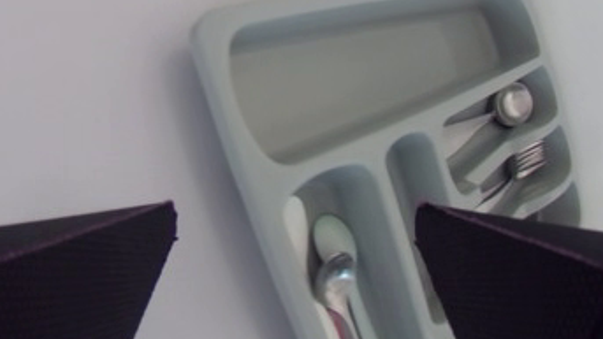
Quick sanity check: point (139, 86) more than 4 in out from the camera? yes
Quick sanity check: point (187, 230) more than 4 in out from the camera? yes
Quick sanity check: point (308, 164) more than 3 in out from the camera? yes
